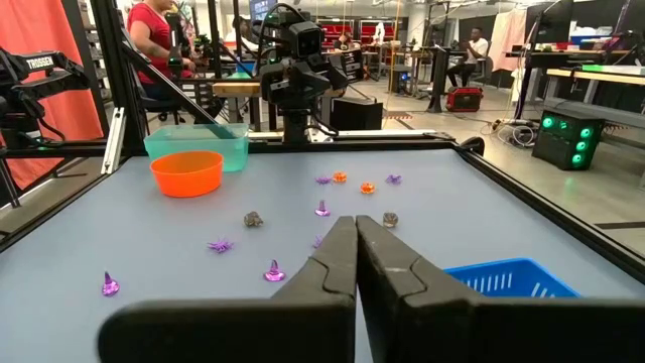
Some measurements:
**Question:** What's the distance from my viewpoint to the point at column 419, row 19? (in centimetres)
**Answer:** 370.7 centimetres.

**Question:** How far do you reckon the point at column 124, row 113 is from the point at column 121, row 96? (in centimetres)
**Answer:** 3.4 centimetres.

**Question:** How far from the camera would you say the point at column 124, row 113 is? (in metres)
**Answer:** 0.667 metres.

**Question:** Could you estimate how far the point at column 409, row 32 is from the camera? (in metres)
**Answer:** 3.774 metres.

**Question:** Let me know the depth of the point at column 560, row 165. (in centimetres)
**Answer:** 240.8 centimetres.

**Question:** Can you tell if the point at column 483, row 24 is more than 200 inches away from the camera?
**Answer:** No.

